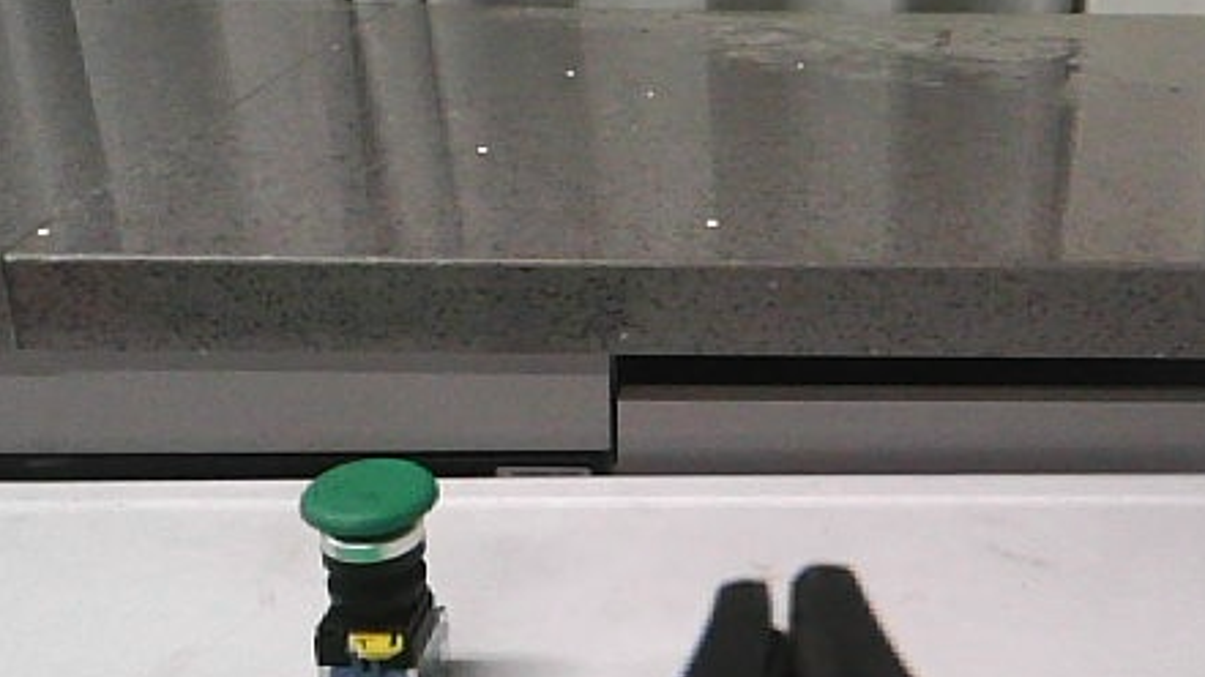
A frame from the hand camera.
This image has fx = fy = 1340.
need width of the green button 1.5 inches.
